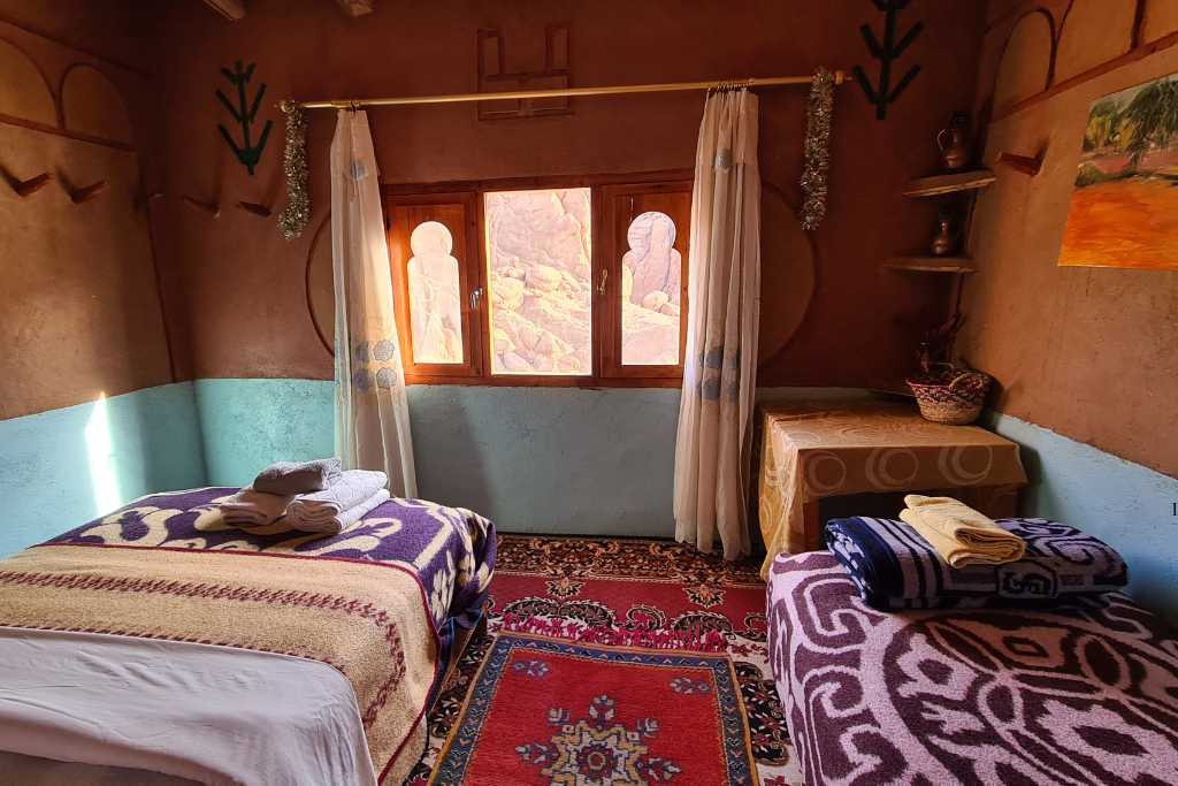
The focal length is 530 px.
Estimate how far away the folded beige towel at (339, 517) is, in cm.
180.9
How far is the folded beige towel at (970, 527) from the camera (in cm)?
143.7
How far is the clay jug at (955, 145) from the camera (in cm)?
237.1
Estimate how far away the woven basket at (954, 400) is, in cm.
225.8
